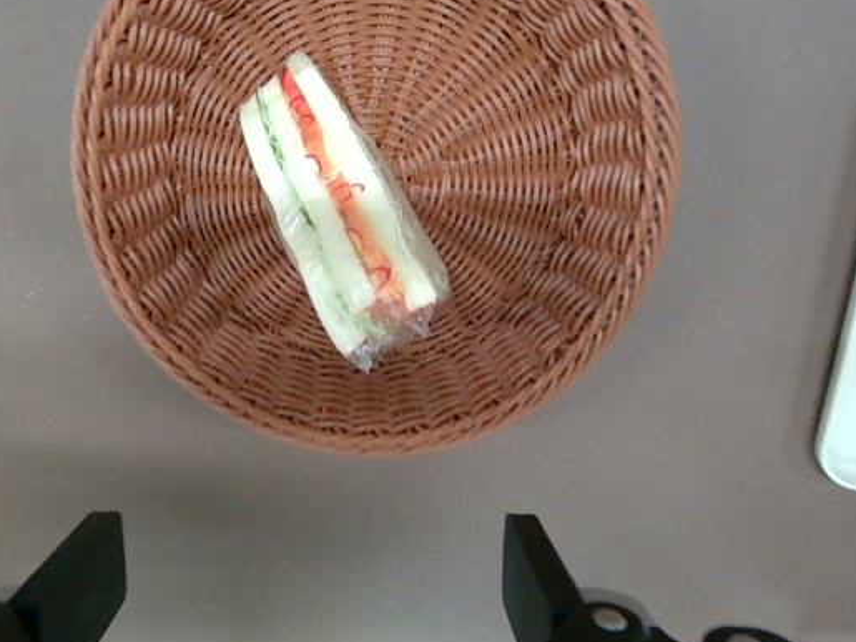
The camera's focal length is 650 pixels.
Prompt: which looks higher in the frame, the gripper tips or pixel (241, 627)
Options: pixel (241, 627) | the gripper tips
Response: the gripper tips

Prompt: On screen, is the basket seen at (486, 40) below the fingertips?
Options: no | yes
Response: no

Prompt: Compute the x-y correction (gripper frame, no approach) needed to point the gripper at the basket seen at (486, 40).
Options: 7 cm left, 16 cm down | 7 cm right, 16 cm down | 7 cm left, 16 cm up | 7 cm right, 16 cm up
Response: 7 cm right, 16 cm up

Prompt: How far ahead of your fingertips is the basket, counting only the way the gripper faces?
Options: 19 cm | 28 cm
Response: 19 cm

